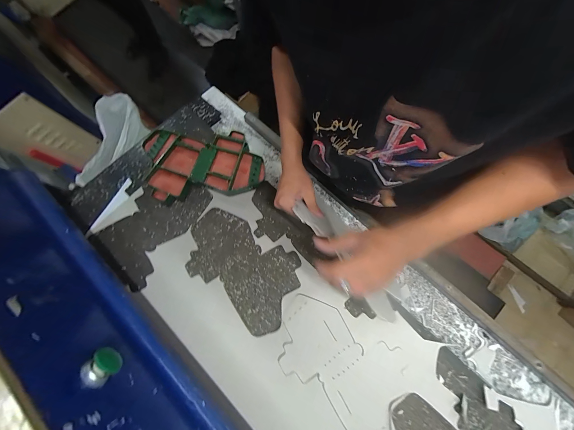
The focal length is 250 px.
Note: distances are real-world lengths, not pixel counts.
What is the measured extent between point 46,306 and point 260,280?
36.2 cm

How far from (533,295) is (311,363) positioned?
71.91 inches

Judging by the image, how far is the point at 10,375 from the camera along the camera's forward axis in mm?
261

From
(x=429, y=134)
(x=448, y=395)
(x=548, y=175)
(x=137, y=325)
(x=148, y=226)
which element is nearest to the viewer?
(x=429, y=134)

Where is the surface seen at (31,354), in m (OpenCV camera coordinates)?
(-0.298, 0.163, 0.288)

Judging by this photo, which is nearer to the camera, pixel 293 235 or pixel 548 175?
pixel 548 175

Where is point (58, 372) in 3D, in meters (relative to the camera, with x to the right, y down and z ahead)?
(-0.274, 0.189, 0.296)

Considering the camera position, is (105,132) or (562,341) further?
(562,341)

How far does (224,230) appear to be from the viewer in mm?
612

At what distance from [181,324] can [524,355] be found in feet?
2.48

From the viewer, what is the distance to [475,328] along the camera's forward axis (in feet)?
1.85

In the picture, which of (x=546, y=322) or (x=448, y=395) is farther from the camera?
(x=546, y=322)

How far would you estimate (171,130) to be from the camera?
67.6 cm

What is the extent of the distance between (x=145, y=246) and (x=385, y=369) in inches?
24.23

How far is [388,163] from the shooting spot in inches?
13.30

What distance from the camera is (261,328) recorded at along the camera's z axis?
0.55 metres

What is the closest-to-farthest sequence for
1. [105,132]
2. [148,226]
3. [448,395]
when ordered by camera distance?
[448,395] → [148,226] → [105,132]

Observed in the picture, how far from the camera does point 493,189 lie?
12.22 inches

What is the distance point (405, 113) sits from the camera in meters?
0.24

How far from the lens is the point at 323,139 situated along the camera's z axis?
42.2cm

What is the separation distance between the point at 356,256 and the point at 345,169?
0.16 meters

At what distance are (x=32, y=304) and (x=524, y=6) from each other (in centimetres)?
56.5

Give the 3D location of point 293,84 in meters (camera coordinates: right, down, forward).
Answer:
(0.013, -0.237, 0.450)
